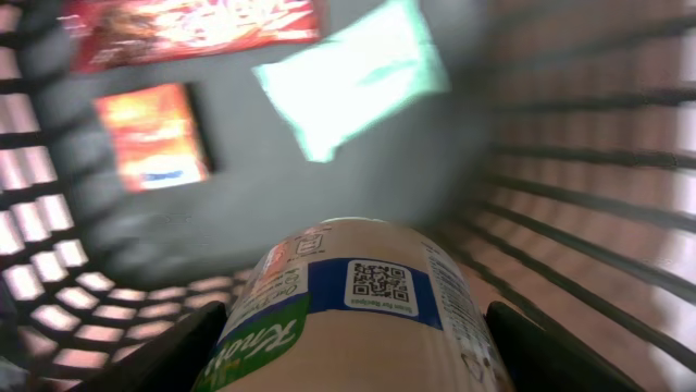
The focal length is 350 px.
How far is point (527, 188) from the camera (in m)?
0.29
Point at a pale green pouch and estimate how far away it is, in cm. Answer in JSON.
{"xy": [353, 75], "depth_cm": 28.7}
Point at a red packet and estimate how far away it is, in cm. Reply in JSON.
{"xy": [191, 26], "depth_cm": 25.7}
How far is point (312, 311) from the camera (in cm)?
6.6
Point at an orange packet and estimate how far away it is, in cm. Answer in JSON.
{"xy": [152, 137], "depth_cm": 25.5}
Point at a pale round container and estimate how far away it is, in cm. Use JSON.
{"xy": [348, 316], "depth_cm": 6.4}
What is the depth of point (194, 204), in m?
0.30
